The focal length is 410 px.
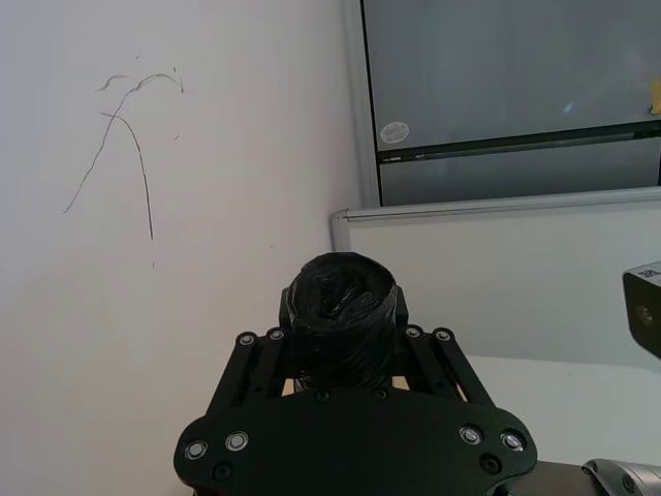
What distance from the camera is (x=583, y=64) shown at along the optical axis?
96.0 cm

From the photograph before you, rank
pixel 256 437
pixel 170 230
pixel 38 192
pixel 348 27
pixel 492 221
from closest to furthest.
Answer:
pixel 256 437, pixel 38 192, pixel 170 230, pixel 492 221, pixel 348 27

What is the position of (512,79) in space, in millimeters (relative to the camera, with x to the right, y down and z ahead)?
(460, -427, 1012)

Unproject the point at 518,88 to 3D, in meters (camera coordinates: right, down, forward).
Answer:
(0.476, -0.405, 1.014)

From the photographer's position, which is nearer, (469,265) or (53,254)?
(53,254)

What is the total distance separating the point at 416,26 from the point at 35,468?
1145 mm

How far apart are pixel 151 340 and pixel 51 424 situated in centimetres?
10.7

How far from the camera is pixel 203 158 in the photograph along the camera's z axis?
0.43 metres

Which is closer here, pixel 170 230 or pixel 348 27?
pixel 170 230

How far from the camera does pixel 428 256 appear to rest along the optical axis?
84.3 cm

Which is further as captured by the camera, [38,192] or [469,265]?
[469,265]

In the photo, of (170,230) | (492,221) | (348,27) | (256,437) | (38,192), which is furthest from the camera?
(348,27)

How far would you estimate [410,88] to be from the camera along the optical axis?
109.4cm

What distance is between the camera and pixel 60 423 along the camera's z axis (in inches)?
11.10

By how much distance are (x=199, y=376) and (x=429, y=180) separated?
882mm

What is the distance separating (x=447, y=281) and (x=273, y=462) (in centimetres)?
78.9

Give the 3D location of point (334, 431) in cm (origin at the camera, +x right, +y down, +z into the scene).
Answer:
(0.1, 4.9, 11.0)

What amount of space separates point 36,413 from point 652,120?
1.25m

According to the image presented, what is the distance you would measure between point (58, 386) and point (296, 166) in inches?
19.89

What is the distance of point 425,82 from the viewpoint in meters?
1.08

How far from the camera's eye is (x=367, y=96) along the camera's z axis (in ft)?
3.72

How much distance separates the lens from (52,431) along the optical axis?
276 mm

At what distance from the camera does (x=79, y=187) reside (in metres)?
0.29
